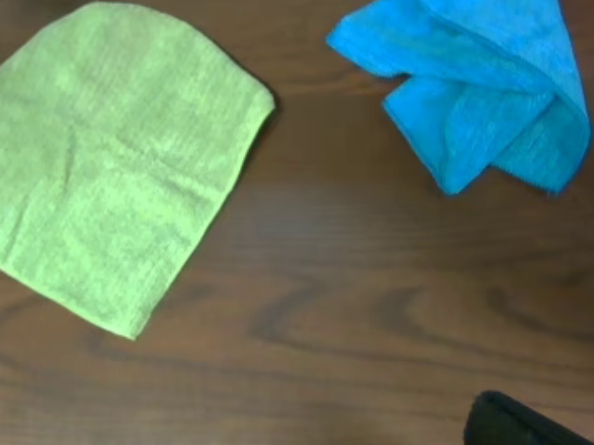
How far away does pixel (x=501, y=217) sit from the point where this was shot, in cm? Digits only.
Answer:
44.7
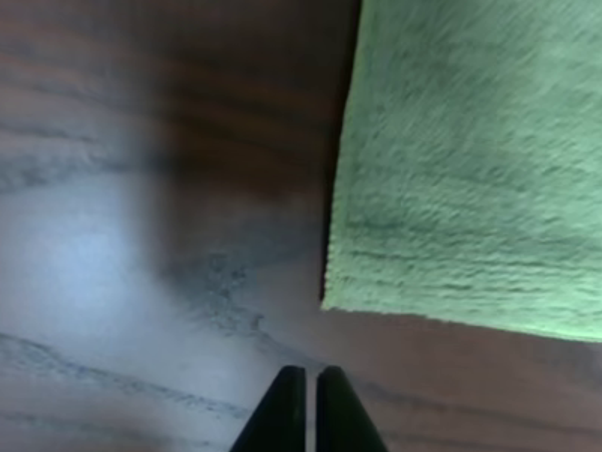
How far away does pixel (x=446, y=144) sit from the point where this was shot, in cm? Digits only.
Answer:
13.2
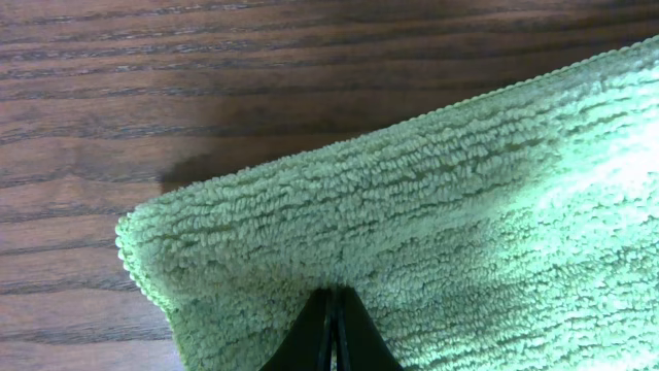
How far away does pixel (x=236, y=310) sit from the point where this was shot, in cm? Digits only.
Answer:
8.9
